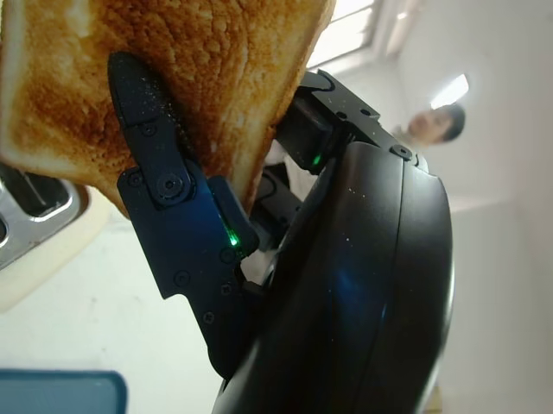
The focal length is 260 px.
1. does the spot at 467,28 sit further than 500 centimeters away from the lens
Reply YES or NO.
NO
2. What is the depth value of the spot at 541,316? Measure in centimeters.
231.0 centimeters or so.
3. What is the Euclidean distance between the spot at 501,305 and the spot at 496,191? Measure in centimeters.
Approximately 114.8 centimeters.
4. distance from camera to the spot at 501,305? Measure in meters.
Estimated at 2.468 meters.
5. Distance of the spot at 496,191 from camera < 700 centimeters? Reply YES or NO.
YES
